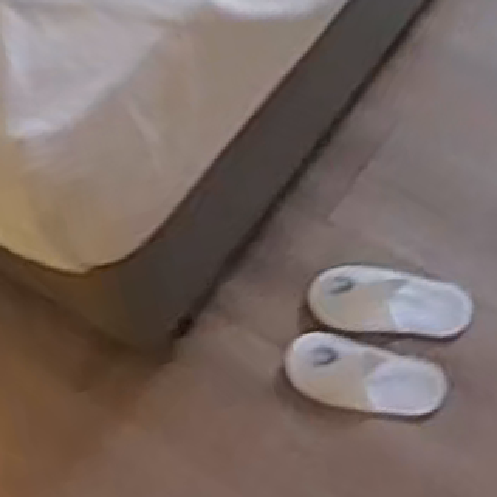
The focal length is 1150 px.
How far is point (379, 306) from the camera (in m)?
1.58
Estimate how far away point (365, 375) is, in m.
1.52
